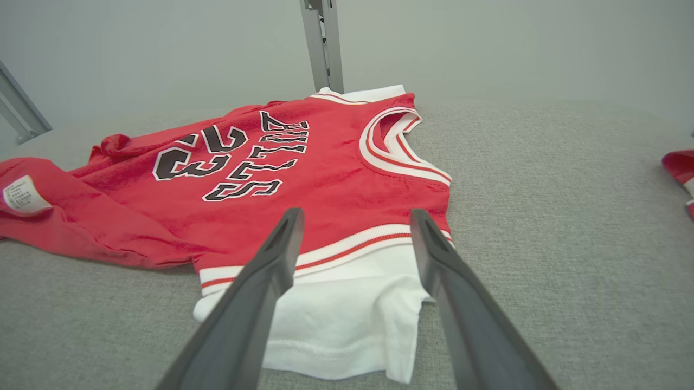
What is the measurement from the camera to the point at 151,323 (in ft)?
0.555

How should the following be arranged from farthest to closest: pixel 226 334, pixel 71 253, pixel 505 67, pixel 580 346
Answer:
pixel 505 67 > pixel 71 253 > pixel 580 346 > pixel 226 334

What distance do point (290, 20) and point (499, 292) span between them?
27.41 inches

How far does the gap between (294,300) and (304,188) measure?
10.8cm

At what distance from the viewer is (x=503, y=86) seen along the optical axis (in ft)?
2.111

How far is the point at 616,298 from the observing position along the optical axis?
0.151 meters

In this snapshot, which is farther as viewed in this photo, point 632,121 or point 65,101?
point 65,101

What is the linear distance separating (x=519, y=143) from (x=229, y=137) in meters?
0.324

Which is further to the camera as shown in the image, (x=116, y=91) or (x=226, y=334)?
(x=116, y=91)

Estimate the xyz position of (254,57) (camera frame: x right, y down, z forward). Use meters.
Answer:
(-0.235, -0.349, 0.686)

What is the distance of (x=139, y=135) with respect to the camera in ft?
1.332

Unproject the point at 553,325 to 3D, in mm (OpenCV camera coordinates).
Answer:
(117, 75, 145)

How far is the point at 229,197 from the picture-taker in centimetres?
24.1

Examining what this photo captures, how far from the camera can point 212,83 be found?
0.742m

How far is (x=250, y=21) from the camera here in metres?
0.636

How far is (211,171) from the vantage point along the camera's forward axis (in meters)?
0.278

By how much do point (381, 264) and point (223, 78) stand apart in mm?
753
